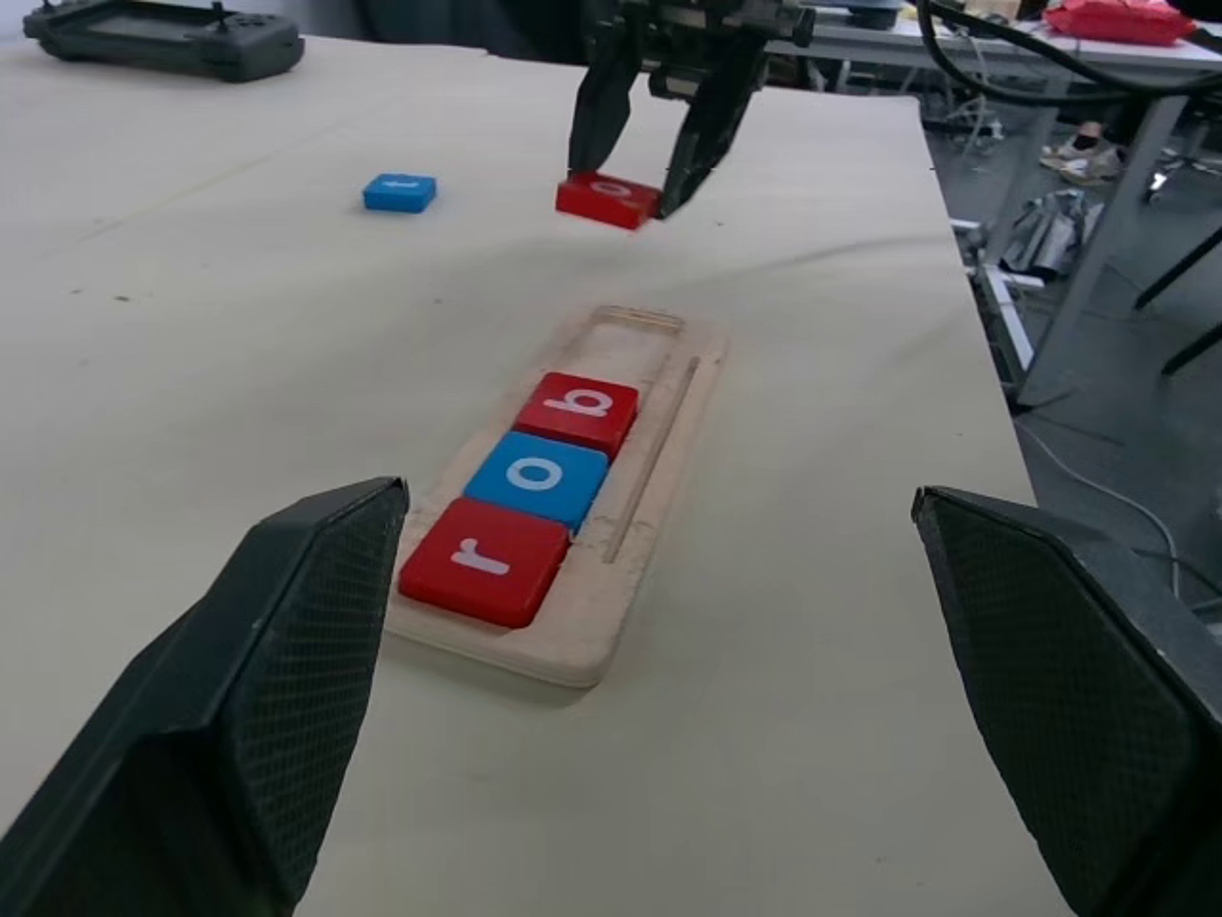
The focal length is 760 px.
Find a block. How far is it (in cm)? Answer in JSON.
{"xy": [537, 476], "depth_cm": 20.7}
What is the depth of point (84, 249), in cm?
33.3
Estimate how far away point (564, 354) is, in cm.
27.8
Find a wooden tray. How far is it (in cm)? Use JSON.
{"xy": [663, 354], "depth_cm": 28.2}
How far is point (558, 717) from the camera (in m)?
0.159
